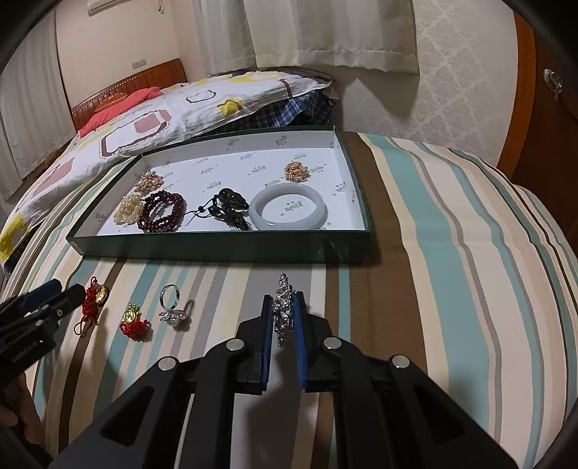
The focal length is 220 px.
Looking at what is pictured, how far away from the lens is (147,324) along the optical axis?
0.461 feet

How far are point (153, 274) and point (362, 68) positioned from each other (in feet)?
3.02

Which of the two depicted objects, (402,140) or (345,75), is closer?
(402,140)

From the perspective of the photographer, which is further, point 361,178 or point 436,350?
point 361,178

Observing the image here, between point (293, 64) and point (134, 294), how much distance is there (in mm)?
988

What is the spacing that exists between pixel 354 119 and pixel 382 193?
788 mm

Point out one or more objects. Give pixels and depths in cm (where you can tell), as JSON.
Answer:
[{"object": "coiled dark red bead bracelet", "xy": [162, 211]}, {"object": "sparkling silver rhinestone brooch", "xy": [282, 310], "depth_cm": 11.3}, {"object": "small rose-gold brooch", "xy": [297, 171], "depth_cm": 24.2}, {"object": "pale white jade bangle", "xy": [290, 211]}, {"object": "cord", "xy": [229, 209]}]

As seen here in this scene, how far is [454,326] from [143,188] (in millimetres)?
379

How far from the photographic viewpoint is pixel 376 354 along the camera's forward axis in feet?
0.38

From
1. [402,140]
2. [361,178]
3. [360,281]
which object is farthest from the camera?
[402,140]

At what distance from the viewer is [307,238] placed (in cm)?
14.2

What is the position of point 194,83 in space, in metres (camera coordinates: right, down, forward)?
(-0.638, -1.206, 1.200)

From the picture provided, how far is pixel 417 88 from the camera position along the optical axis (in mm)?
492

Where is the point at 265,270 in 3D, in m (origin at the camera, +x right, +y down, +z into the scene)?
(-0.012, 0.017, 0.166)

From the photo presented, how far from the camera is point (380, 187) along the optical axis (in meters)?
0.22

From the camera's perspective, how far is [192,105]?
2.020ft

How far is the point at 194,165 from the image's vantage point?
0.30 meters

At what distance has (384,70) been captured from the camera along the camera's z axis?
1.536ft
